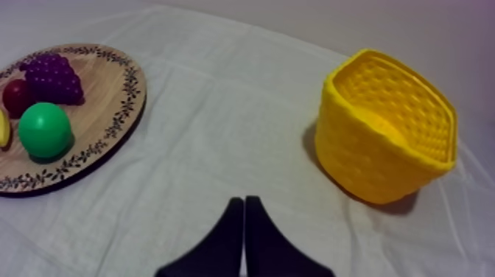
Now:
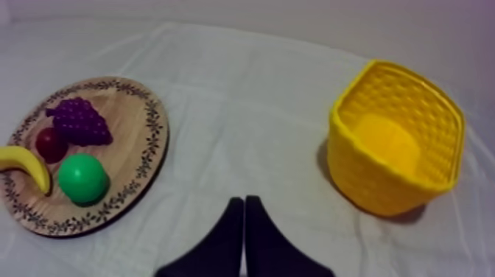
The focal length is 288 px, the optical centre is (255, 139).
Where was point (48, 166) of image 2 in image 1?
[11, 121]
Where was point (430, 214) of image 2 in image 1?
[421, 208]
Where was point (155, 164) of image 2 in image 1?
[126, 126]
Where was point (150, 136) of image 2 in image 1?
[125, 100]
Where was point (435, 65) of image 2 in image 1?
[422, 72]
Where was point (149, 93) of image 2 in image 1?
[130, 61]
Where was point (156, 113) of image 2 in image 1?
[135, 79]
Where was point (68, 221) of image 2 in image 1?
[20, 177]
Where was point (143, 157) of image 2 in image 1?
[115, 118]
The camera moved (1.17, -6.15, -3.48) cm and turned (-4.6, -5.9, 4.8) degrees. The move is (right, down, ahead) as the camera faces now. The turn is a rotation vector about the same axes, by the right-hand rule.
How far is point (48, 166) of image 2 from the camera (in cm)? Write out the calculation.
Match in image 1: (11, 121)
Lens distortion: too large to triangulate
Depth by eye ≈ 34.6 cm
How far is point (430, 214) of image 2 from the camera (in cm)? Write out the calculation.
Match in image 1: (421, 208)
Lens distortion: too large to triangulate
Depth by eye ≈ 35.1 cm
